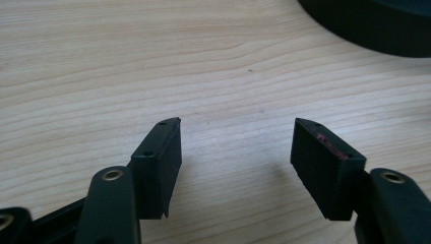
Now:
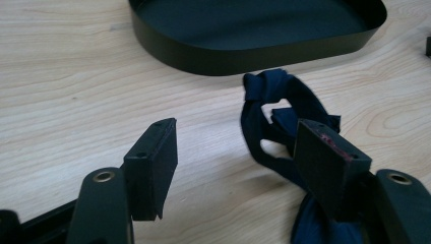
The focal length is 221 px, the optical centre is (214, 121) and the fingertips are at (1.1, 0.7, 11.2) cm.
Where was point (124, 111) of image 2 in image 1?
[308, 91]
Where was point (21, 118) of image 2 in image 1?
[202, 88]
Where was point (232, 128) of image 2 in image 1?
out of view
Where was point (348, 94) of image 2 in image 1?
out of view
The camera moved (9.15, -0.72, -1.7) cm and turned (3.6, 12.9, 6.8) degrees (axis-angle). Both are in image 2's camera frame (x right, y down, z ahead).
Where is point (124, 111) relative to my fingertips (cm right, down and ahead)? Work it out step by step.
In image 1: (308, 91)
Lens distortion: small
With the camera's turn undone = (308, 91) rotated by (-3.6, -12.9, -6.8) degrees = (250, 99)
Parallax in x = 250 - 124 = 126 px
Pixels from centre = 250 - 214 = 36 px
Depth = (focal length * move right - pixels from centre * move ahead) / parallax = (221 * 9.15 - 36 * (-1.7)) / 126 = (2022.15 - (-61.2)) / 126 = 2083.35 / 126 = 16.5 cm
Right of the camera = (x - centre x) * depth / focal length = (124 - 214) * 16.5 / 221 = -6.7 cm
Down from the camera = (y - centre y) * depth / focal length = (111 - 121) * 16.5 / 221 = -0.7 cm
Offset = (right, down, depth) - fingertips = (-6.7, -0.7, 16.5) - (1.1, 0.7, 11.2) = (-7.8, -1.4, 5.3) cm
Would the fingertips close on that exact spot? no
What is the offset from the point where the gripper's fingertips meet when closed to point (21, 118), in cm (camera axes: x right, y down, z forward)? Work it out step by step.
In image 1: (202, 88)
Lens distortion: small
With the camera's turn undone = (202, 88) rotated by (-3.6, -12.9, -6.8) degrees = (148, 106)
Parallax in x = 148 - 21 = 127 px
Pixels from centre = 148 - 214 = -66 px
Depth = (focal length * move right - pixels from centre * move ahead) / parallax = (221 * 9.15 - (-66) * (-1.7)) / 127 = (2022.15 - 112.2) / 127 = 1909.95 / 127 = 15.0 cm
Right of the camera ≈ -13.3 cm
Down from the camera ≈ -0.2 cm
Offset = (right, down, depth) - fingertips = (-13.3, -0.2, 15.0) - (1.1, 0.7, 11.2) = (-14.4, -0.9, 3.8) cm
Would the fingertips close on that exact spot? no
